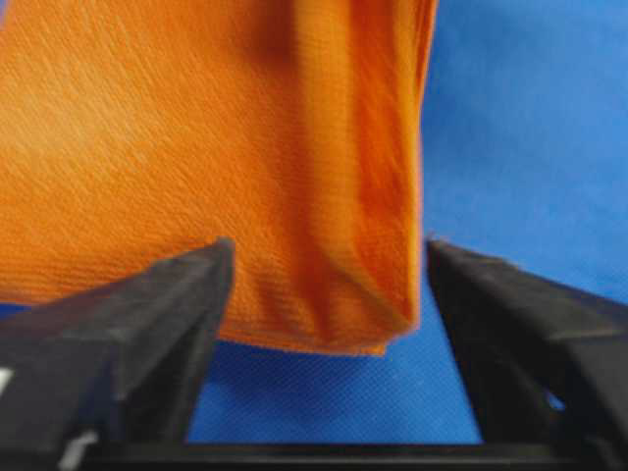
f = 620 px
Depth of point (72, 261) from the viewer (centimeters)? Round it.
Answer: 19 cm
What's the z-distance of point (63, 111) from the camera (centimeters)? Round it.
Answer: 20 cm
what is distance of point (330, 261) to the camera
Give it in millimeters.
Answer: 185 mm
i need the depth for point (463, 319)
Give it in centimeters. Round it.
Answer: 13 cm
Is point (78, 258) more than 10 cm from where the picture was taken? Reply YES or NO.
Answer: YES
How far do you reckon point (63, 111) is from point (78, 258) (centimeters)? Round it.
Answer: 5 cm
